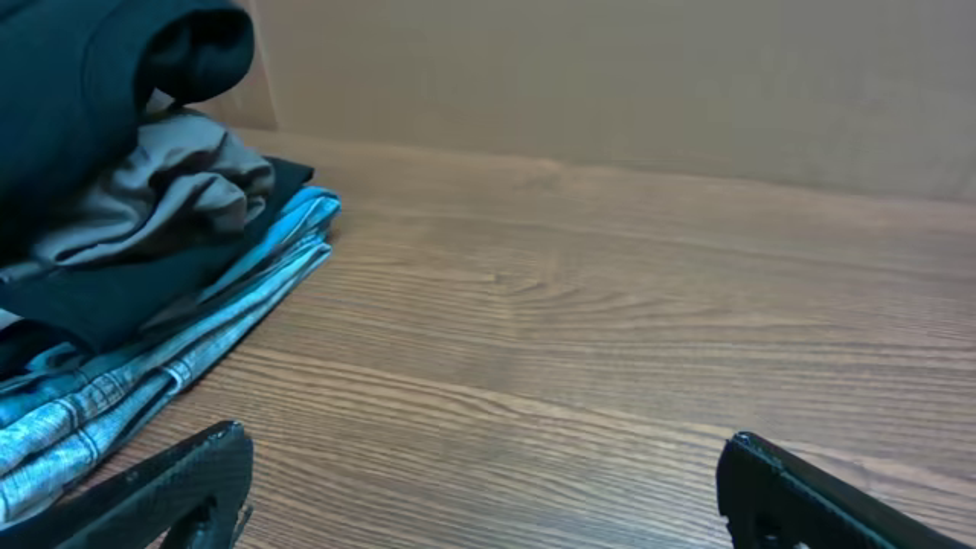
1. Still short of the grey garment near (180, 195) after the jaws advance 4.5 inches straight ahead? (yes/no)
yes
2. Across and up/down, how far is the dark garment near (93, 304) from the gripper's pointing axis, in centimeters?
18.8 to the left; 4.3 down
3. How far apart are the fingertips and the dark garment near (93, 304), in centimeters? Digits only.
23.5
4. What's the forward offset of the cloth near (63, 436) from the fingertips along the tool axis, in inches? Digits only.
4.4
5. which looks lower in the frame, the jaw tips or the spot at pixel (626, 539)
the spot at pixel (626, 539)
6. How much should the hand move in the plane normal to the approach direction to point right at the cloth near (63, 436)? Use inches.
8.3 to the left; 4.2 down
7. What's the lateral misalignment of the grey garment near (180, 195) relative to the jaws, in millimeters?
170 to the left
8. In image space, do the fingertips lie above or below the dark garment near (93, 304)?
below
